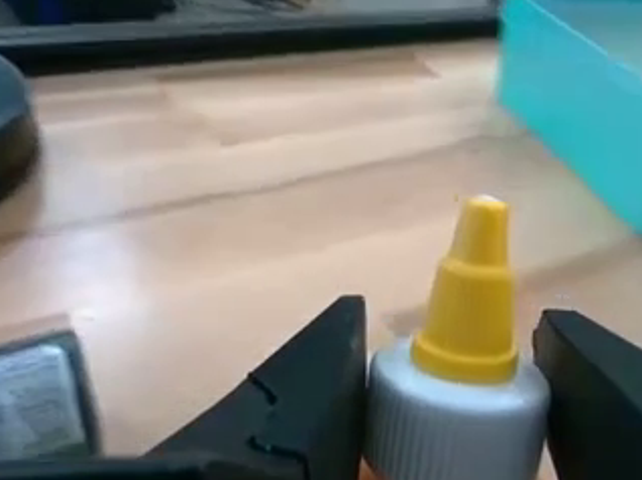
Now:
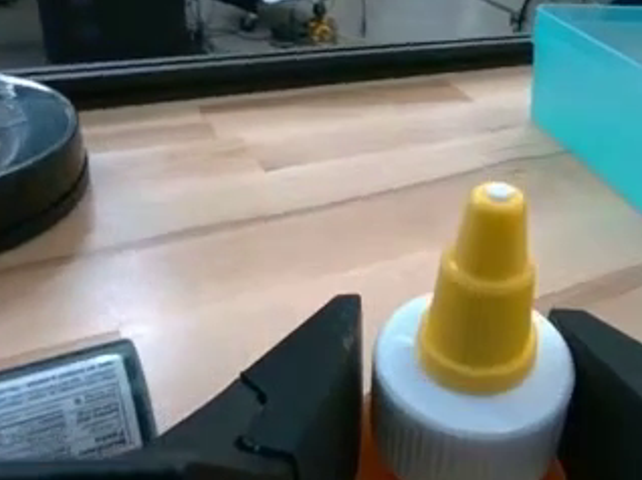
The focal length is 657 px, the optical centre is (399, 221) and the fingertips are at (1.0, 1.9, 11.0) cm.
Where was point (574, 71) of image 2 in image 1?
[541, 54]
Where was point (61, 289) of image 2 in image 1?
[10, 268]
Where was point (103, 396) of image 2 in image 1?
[46, 391]
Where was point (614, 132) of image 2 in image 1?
[576, 117]
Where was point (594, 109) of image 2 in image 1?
[557, 94]
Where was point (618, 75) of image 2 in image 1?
[585, 61]
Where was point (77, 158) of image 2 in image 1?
[28, 130]
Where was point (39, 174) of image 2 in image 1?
out of view
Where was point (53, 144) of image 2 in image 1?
[2, 116]
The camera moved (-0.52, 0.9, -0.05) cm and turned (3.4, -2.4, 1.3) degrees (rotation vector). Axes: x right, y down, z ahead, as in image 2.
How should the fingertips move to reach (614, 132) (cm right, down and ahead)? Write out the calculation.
Match in image 1: (576, 117)
Lens distortion: small, but there's too little parallax to triangulate reliably
Estimated depth ~ 31.6 cm
Right of the camera = (x - centre x) * depth / focal length = (614 - 399) * 31.6 / 657 = 10.3 cm
Down from the camera = (y - centre y) * depth / focal length = (132 - 221) * 31.6 / 657 = -4.3 cm
Offset = (right, down, depth) - fingertips = (10.3, -4.3, 31.6) - (1.0, 1.9, 11.0) = (9.3, -6.2, 20.6) cm
Would closing now pinch that exact spot? no
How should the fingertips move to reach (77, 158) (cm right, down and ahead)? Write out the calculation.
Match in image 1: (28, 130)
Lens distortion: small
With the camera's turn undone = (28, 130) rotated by (-3.4, 2.4, -1.3) degrees = (64, 179)
Disparity in y = 179 - 158 = 21 px
Pixels from centre = 179 - 221 = -42 px
Depth = (focal length * move down - pixels from centre * move ahead) / disparity = (657 * 0.9 - (-42) * (-0.05)) / 21 = (591.3 - 2.1) / 21 = 589.2 / 21 = 28.1 cm
Right of the camera = (x - centre x) * depth / focal length = (77 - 399) * 28.1 / 657 = -13.8 cm
Down from the camera = (y - centre y) * depth / focal length = (158 - 221) * 28.1 / 657 = -2.7 cm
Offset = (right, down, depth) - fingertips = (-13.8, -2.7, 28.1) - (1.0, 1.9, 11.0) = (-14.8, -4.6, 17.1) cm
Would closing now pinch that exact spot? no
